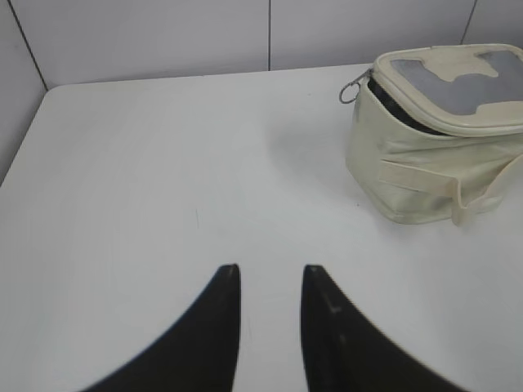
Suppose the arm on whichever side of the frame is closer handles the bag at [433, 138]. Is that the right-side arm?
yes
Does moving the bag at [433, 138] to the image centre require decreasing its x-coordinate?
yes
